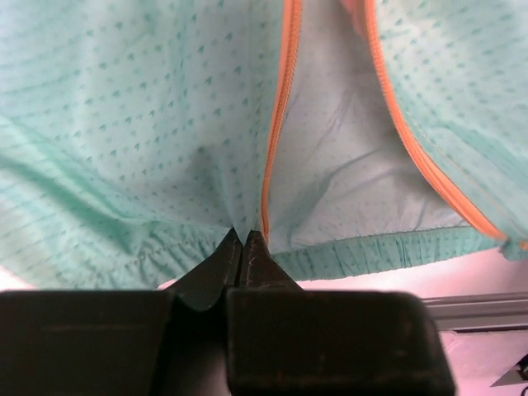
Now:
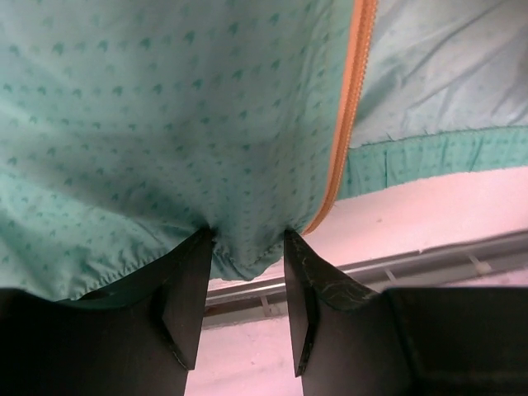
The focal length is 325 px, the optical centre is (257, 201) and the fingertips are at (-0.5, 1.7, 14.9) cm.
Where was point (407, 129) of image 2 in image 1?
[343, 231]
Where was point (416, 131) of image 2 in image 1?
[352, 234]
